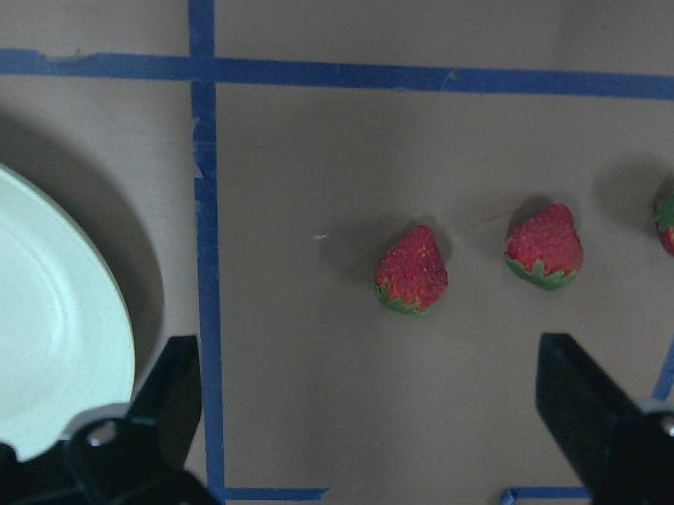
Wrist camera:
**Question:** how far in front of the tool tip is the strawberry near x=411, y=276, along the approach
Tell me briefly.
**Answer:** 8 cm forward.

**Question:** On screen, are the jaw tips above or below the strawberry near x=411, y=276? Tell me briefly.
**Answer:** In the frame, the jaw tips are below the strawberry near x=411, y=276.

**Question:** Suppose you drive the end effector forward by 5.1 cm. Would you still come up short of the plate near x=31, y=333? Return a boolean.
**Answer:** true

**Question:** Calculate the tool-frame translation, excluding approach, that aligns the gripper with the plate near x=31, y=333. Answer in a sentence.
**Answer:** It's 15 cm left and 4 cm down.

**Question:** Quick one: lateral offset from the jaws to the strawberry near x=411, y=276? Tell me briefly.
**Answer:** About 2 cm right.

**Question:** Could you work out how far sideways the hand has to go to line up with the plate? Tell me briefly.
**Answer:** 15 cm left to line up with the plate.

